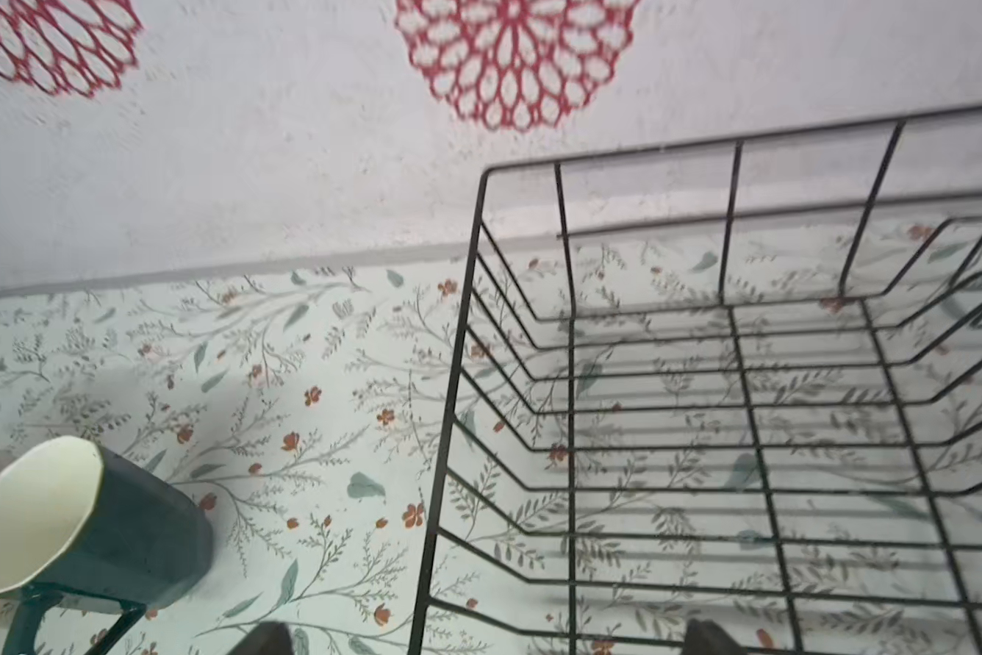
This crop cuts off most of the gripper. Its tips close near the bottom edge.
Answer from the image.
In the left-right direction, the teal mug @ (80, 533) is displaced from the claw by 21.3 cm to the left.
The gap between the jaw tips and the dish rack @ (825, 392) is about 32.0 cm.
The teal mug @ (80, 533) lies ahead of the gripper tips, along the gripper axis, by 13.5 cm.
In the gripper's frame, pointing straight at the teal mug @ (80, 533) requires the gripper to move down.
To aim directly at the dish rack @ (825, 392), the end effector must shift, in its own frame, down.
